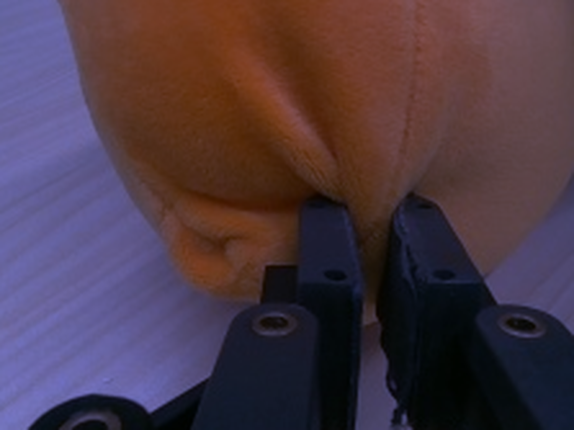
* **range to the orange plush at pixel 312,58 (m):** 0.101
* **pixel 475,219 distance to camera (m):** 0.111
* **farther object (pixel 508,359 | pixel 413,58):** pixel 413,58
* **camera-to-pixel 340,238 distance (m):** 0.087
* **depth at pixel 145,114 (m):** 0.097
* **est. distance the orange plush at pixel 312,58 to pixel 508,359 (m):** 0.063
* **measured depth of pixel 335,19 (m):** 0.097
